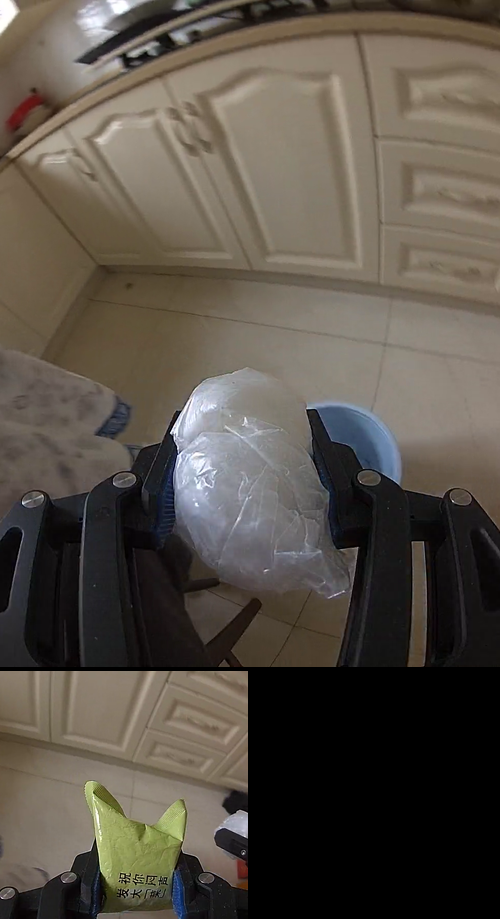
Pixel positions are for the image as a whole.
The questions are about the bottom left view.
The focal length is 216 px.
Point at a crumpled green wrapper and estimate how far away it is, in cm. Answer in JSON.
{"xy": [138, 845], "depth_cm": 8.6}
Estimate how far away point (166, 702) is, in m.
0.71
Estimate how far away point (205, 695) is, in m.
0.67
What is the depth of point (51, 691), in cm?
70.0
